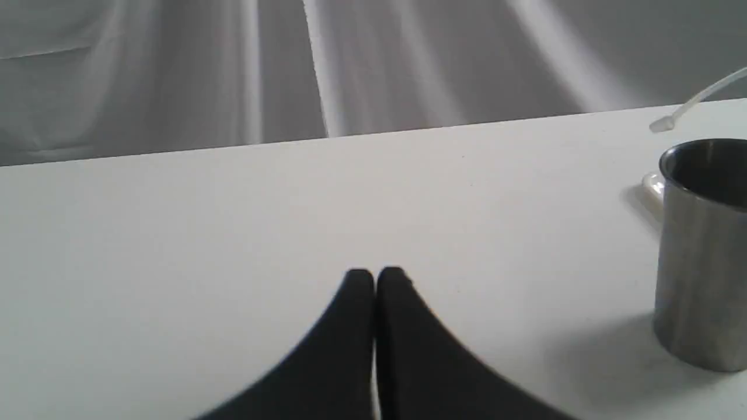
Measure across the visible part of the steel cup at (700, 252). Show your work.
Real size ~ 13.9 cm
Edges: (700, 140), (700, 367)
Apparent size = 367 - 140 = 227 px
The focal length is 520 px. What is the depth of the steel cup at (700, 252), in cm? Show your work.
Distance = focal length * real size / apparent size = 520 * 13.9 / 227 = 31.8 cm
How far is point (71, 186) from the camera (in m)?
0.629
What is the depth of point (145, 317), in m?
0.415
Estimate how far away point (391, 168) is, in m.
0.600
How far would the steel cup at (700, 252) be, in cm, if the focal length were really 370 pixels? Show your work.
Distance = focal length * real size / apparent size = 370 * 13.9 / 227 = 22.7 cm
